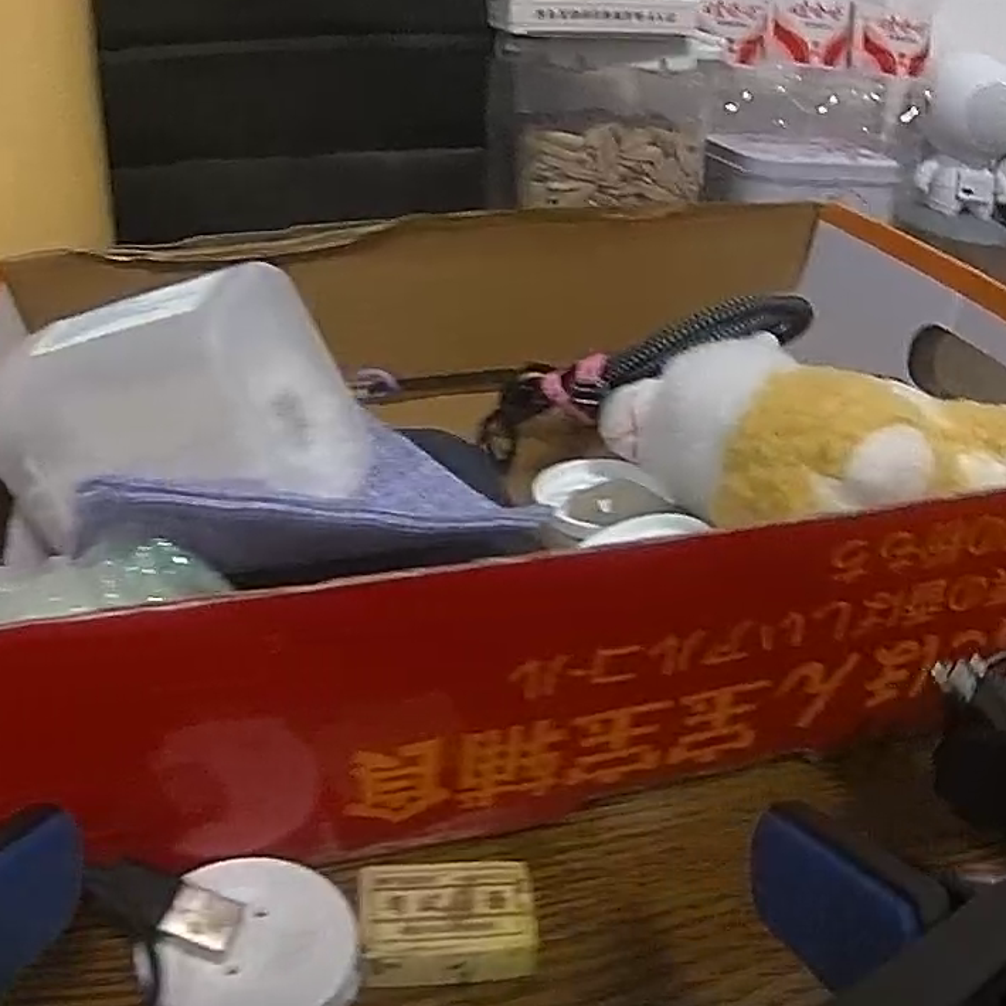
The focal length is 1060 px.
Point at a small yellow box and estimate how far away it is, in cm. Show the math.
Position in the image: (448, 923)
Endpoints: (359, 929), (538, 918)
Size in the image = sqrt((538 - 359)^2 + (929 - 918)^2) = 179 px
Physical size ≈ 3.2 cm
Depth = focal length * physical size / size in the image = 1060 * 3.2 / 179 = 18.9 cm
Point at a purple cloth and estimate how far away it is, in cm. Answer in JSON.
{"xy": [282, 512], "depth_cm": 20.2}
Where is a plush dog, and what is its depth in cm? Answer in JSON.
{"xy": [835, 442], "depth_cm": 21.8}
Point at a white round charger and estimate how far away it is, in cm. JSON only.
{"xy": [255, 950], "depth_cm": 17.7}
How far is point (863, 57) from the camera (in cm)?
57.7
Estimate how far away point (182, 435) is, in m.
0.234
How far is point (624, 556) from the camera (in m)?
0.174
